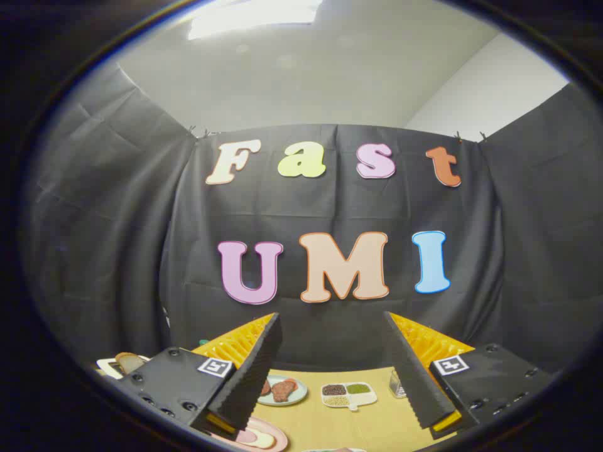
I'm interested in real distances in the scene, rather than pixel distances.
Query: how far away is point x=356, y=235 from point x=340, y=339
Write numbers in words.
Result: forty-eight centimetres
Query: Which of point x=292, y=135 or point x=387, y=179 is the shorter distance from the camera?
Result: point x=387, y=179
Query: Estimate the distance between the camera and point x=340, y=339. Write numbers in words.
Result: sixty-six centimetres
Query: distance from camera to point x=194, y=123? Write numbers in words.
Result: two hundred centimetres
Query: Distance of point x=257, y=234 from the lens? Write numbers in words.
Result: eighty-five centimetres
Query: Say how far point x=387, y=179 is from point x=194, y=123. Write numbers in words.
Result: two hundred forty-three centimetres
